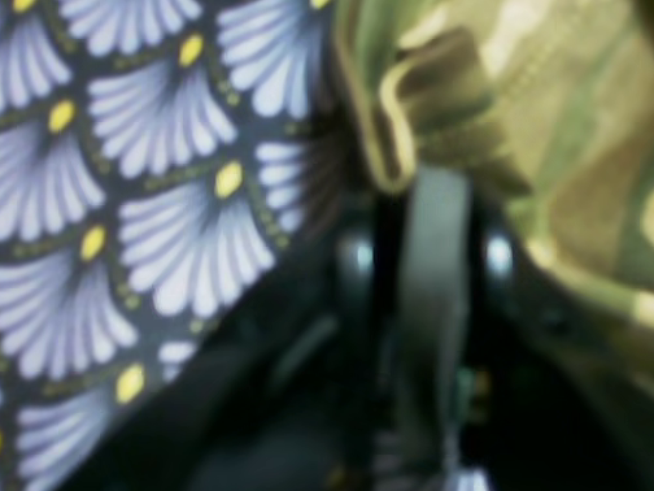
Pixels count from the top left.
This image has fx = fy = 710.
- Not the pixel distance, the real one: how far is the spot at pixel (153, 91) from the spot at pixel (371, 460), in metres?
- 0.080 m
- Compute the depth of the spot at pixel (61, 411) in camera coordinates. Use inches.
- 5.1 in
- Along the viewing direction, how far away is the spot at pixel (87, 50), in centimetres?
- 14.4 cm
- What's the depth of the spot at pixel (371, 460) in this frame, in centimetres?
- 11.7 cm
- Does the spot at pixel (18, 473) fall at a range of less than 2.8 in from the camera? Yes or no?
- no
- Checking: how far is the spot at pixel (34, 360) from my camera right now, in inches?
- 5.2 in
